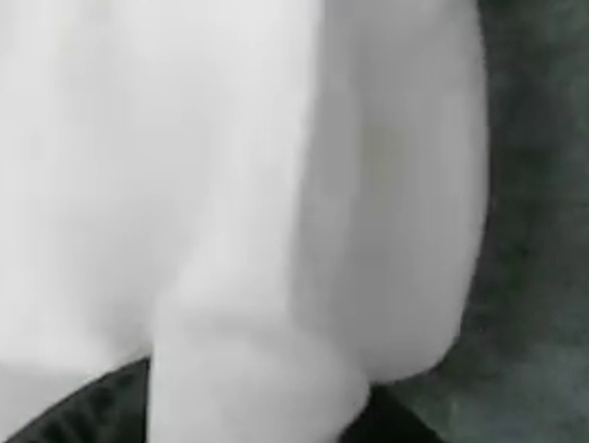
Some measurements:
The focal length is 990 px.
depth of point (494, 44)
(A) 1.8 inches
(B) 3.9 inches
B

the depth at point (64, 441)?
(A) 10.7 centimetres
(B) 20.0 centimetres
A

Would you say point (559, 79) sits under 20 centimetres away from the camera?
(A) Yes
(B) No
A

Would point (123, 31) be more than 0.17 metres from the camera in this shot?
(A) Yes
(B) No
B

